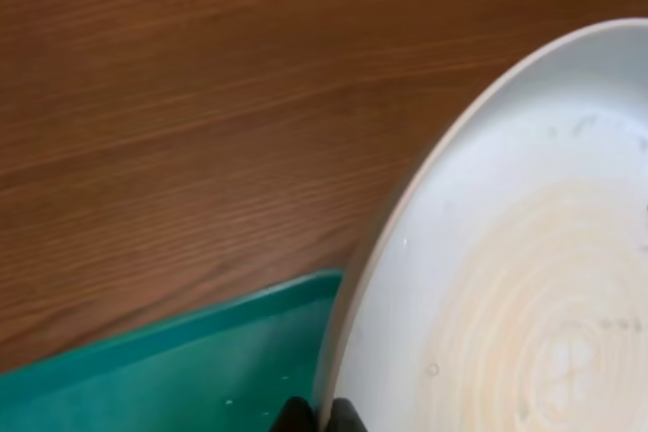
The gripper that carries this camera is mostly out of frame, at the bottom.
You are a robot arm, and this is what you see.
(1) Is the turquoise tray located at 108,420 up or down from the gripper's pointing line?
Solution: down
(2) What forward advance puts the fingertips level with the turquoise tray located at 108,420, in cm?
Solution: 12.9 cm
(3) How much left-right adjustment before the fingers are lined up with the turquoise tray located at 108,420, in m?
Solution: 0.117 m left
